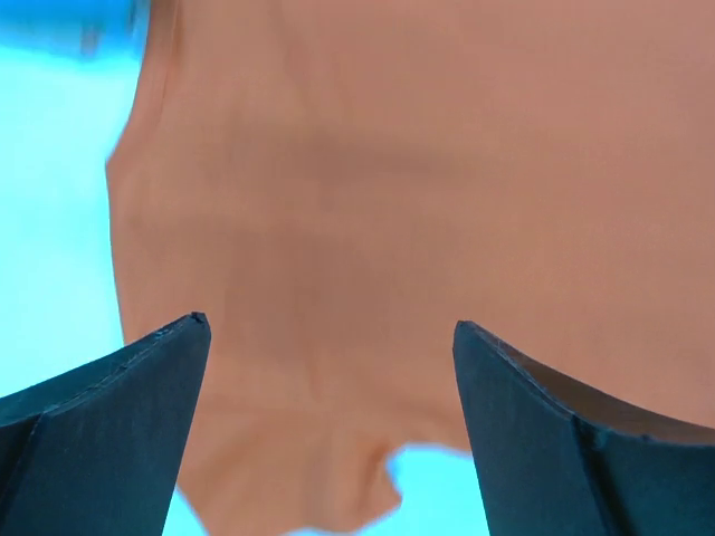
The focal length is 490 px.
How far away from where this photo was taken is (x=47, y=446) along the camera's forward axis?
0.071 meters

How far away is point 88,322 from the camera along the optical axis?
28.0 centimetres

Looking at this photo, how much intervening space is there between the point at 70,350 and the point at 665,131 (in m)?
0.410

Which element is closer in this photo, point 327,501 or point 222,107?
point 222,107

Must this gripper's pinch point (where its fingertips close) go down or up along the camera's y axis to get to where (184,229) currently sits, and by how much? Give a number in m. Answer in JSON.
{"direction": "up", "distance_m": 0.041}

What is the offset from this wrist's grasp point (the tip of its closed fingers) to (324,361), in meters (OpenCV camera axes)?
(-0.013, 0.043, 0.171)

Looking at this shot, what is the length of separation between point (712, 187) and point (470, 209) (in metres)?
0.187

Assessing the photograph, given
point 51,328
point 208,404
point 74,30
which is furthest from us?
point 208,404

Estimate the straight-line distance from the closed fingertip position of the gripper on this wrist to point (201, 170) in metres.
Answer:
0.166

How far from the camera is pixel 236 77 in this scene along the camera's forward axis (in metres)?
0.266

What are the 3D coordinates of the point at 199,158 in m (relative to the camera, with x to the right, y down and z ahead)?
(-0.090, -0.062, 0.272)

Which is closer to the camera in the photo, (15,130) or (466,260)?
(15,130)

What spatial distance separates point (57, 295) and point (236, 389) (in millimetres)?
120

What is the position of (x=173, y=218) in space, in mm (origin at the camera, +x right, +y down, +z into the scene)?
(-106, -29, 277)

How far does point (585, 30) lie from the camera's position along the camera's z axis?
0.995 ft

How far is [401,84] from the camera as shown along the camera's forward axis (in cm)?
28.7

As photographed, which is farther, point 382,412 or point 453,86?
point 382,412

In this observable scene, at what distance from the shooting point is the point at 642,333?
371mm

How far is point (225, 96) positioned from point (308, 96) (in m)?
0.047

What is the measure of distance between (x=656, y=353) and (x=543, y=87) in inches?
8.92

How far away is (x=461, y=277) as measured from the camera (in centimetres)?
32.7

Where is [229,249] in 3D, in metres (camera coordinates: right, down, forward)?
(-0.077, -0.011, 0.288)

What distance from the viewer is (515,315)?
1.126ft

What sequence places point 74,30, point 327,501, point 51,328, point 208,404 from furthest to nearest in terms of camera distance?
point 327,501 → point 208,404 → point 51,328 → point 74,30

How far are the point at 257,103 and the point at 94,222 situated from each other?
0.114 meters

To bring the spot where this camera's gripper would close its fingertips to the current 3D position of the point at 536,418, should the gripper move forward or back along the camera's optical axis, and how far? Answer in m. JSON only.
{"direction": "back", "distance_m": 0.064}

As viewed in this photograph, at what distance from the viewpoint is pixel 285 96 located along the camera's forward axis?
0.274 m
